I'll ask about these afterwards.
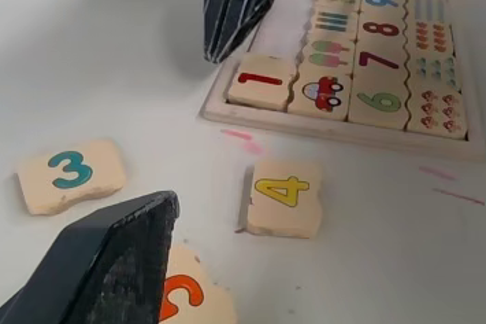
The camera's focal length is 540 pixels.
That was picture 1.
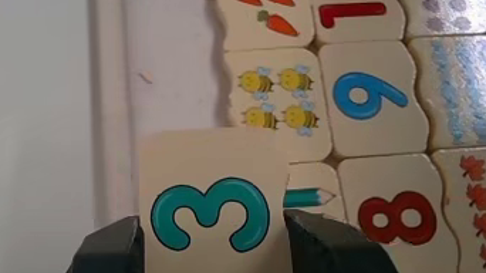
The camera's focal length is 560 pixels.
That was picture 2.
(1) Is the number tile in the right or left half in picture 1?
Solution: left
